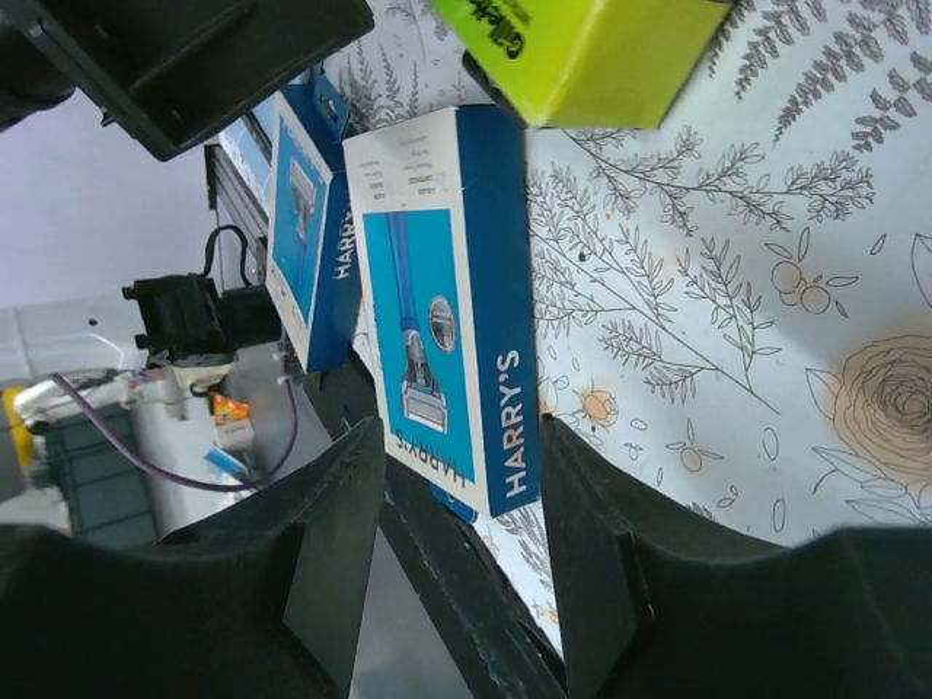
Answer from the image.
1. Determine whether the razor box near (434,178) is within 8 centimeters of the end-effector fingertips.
No.
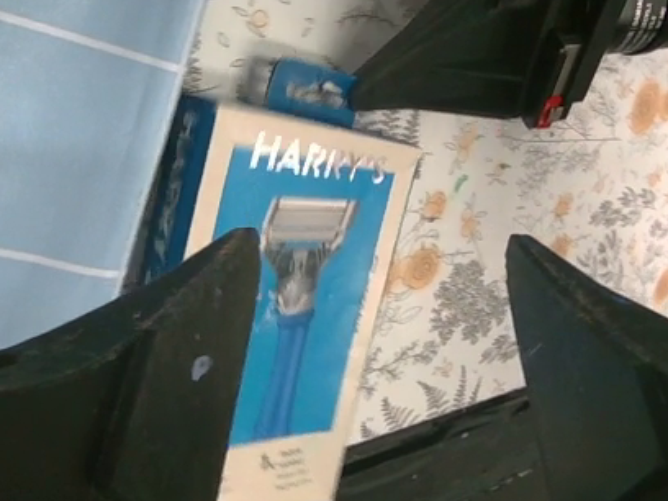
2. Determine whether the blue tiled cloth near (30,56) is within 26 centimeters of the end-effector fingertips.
Yes.
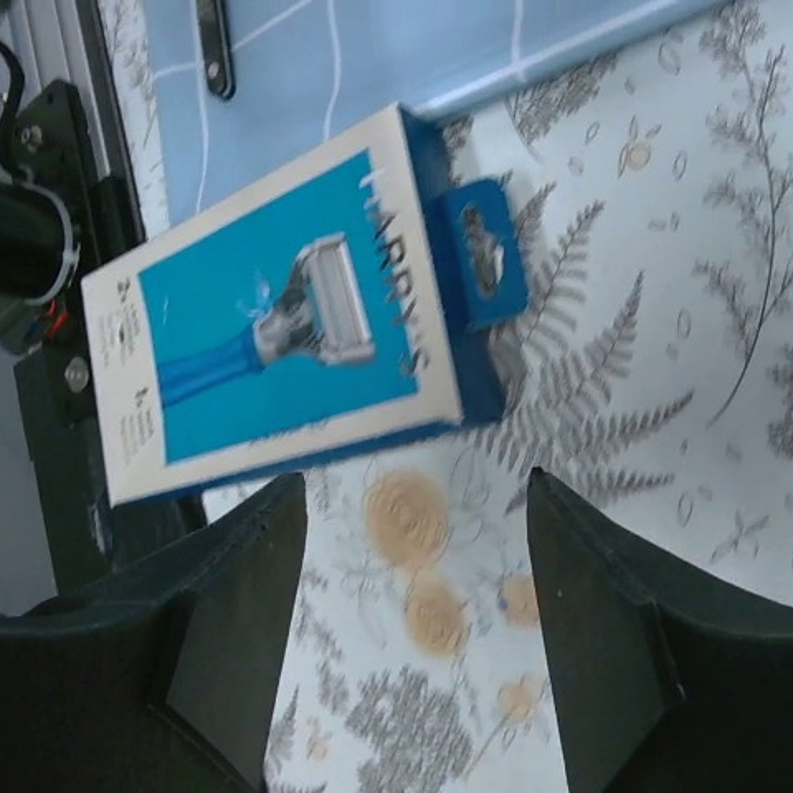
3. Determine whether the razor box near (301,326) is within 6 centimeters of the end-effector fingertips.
No.
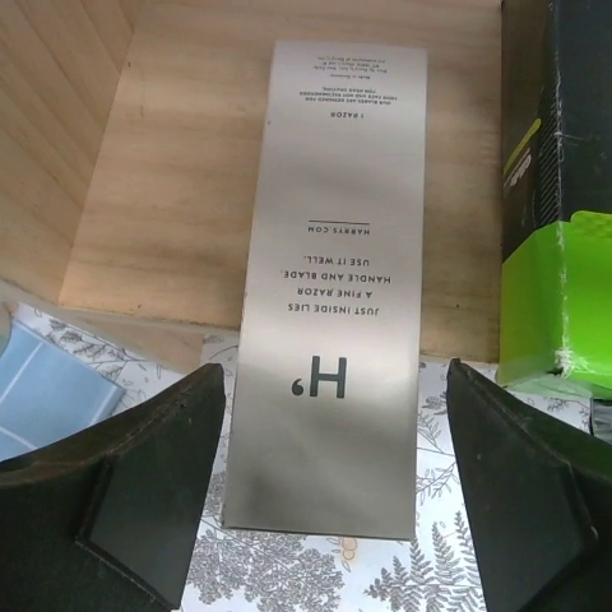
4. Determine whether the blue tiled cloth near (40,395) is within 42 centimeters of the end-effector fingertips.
Yes.
